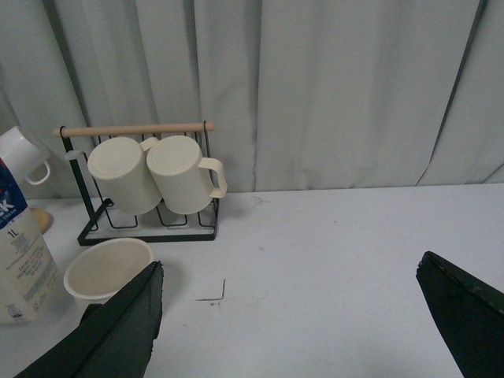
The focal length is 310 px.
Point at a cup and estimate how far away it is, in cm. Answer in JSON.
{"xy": [179, 168], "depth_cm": 41.7}
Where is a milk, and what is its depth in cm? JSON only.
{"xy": [28, 272], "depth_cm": 31.2}
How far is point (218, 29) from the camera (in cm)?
45.3
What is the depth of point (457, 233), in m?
0.525
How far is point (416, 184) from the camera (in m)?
0.652
